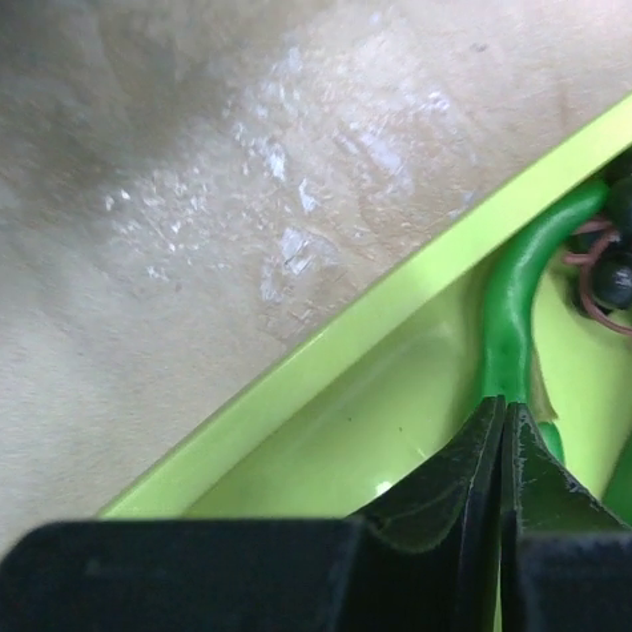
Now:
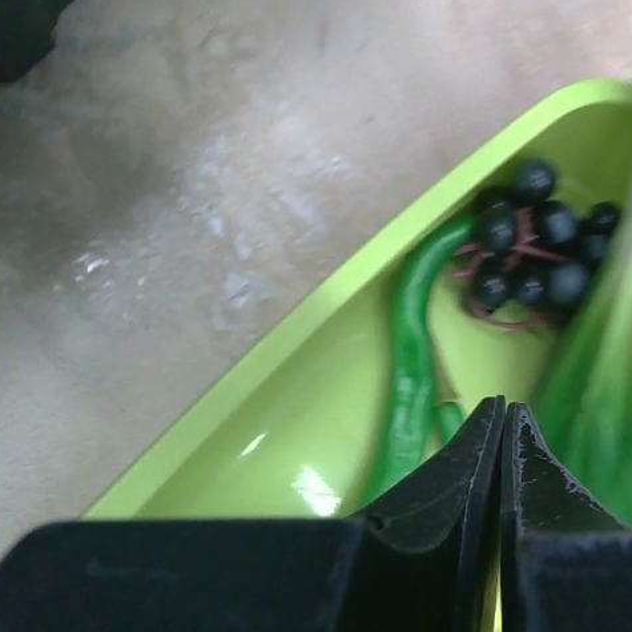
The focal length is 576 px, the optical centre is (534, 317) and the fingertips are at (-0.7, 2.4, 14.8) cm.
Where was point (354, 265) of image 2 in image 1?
[452, 239]
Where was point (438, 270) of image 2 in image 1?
[552, 251]
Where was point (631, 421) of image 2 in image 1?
out of view
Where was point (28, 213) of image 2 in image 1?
[39, 123]
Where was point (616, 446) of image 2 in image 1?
out of view
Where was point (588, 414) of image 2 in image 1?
out of view
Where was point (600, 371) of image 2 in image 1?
out of view
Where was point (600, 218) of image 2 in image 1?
out of view
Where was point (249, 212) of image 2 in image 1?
[319, 152]
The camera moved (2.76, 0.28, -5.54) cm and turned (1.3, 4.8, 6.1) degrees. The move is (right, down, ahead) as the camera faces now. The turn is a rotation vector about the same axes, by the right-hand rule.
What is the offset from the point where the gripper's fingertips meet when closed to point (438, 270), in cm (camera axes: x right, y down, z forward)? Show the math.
Same point in image 1: (552, 251)
Lens distortion: small
Corrected for the turn = (552, 251) rotated by (-1.3, -4.8, -6.1) degrees = (497, 265)
Parallax in x = 497 - 438 = 59 px
Pixels from centre = 497 - 534 = -37 px
Depth = (focal length · move right - pixels from centre · move ahead) / parallax = (576 · 2.76 - (-37) · (-5.54)) / 59 = (1589.76 - 204.98) / 59 = 1384.78 / 59 = 23.5 cm
Right of the camera = (x - centre x) · depth / focal length = (438 - 534) · 23.5 / 576 = -3.9 cm
Down from the camera = (y - centre y) · depth / focal length = (270 - 317) · 23.5 / 576 = -1.9 cm
Offset = (right, down, depth) - fingertips = (-3.9, -1.9, 23.5) - (-0.7, 2.4, 14.8) = (-3.2, -4.3, 8.7) cm
If I closed now, would that point be between the fingertips? no
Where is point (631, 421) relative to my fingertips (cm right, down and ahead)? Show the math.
Same point in image 1: out of view, so can't triangulate
Depth by eye ≈ 21.9 cm
Right of the camera = (x - centre x) · depth / focal length = (631 - 534) · 21.9 / 576 = 3.7 cm
Down from the camera = (y - centre y) · depth / focal length = (421 - 317) · 21.9 / 576 = 4.0 cm
Offset = (right, down, depth) - fingertips = (3.7, 4.0, 21.9) - (-0.7, 2.4, 14.8) = (4.4, 1.6, 7.1) cm
If I closed now, would that point be between the fingertips? no
